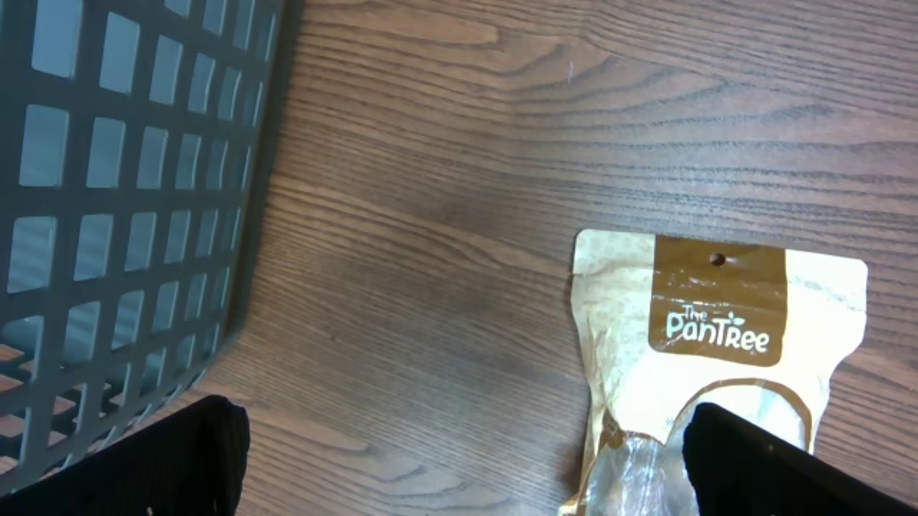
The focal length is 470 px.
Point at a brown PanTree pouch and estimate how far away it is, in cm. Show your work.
Location: (722, 323)
Edges: (587, 372), (827, 390)
Size in pixels = √((827 − 587)² + (390 − 372)²) = 241 px
True size ≈ 13.1 cm
Depth = focal length × true size / size in pixels = 470 × 13.1 / 241 = 25.5 cm
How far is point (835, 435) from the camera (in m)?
0.264
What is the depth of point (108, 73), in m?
0.163
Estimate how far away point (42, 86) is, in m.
0.141
